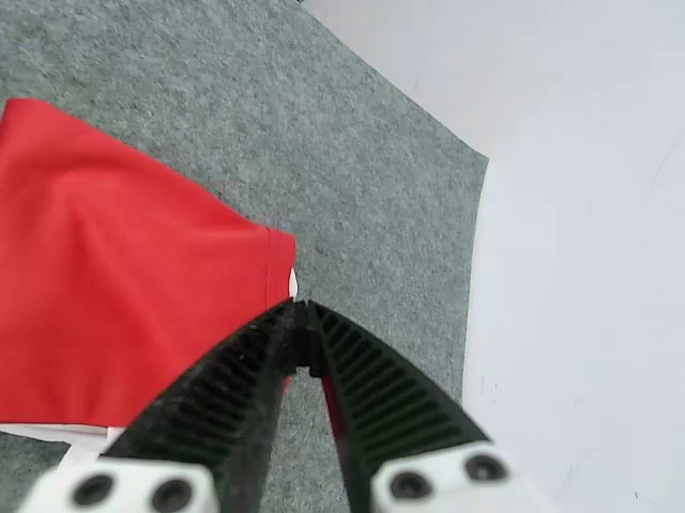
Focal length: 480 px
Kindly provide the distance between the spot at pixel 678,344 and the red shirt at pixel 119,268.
40.4 cm

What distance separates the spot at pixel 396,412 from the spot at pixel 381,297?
33.0 cm

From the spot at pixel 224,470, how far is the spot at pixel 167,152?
26.7 cm

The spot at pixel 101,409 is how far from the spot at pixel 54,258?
7.3 cm

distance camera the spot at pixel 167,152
31.0 cm

